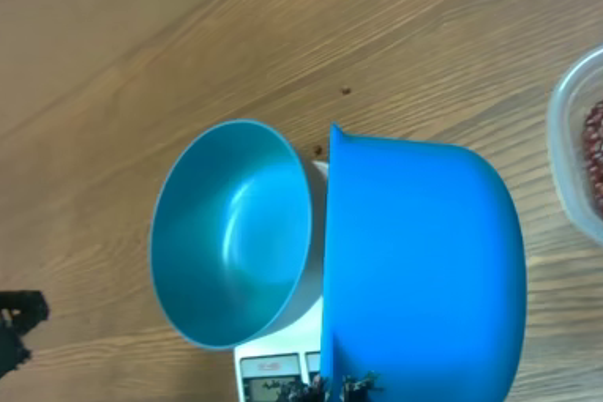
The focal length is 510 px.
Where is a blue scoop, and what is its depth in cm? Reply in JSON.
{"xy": [425, 251], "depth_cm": 10.4}
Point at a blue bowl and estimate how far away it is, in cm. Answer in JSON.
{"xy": [239, 215], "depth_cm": 44.4}
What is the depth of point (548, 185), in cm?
34.6
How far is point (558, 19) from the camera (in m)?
0.361
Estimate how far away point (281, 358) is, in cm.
42.2
